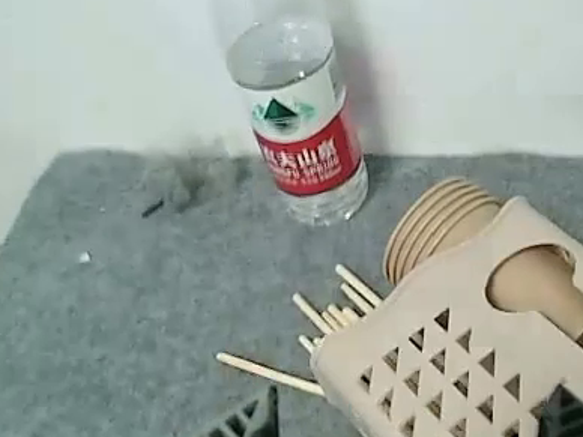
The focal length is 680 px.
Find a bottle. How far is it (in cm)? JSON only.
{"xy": [274, 30], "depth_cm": 36.7}
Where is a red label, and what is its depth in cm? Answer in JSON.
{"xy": [313, 165], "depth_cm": 42.7}
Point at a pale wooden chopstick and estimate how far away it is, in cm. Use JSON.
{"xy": [253, 368], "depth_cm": 40.7}
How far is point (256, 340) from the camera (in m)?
0.420
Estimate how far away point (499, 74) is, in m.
0.419
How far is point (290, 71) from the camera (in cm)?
37.8
